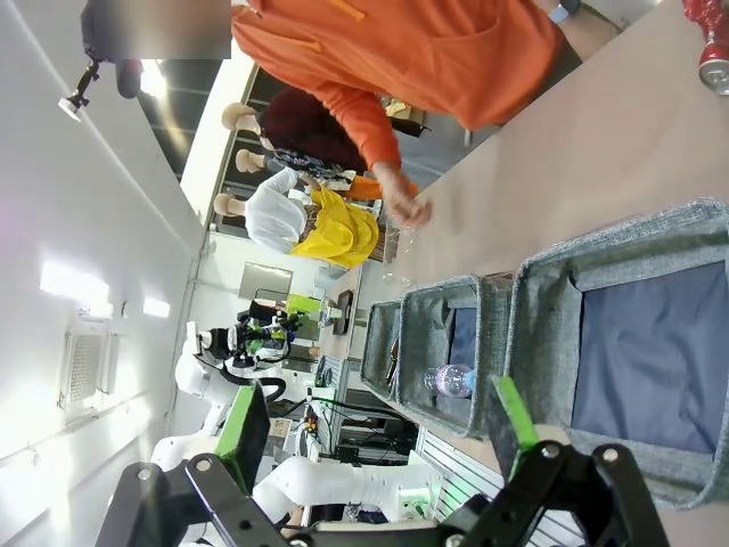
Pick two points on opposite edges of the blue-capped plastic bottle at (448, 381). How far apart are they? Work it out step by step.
Real span ≈ 5.1 cm
Opposite edges: (448, 365), (448, 396)
Apparent span = 396 - 365 = 31 px
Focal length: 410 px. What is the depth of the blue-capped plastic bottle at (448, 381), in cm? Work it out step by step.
Distance = focal length · real span / apparent span = 410 · 5.1 / 31 = 67.5 cm
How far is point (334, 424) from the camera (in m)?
2.285
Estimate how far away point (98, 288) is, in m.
2.684
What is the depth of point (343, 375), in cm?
237.5
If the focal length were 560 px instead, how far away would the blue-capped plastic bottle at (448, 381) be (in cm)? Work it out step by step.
Distance = focal length · real span / apparent span = 560 · 5.1 / 31 = 92.1 cm
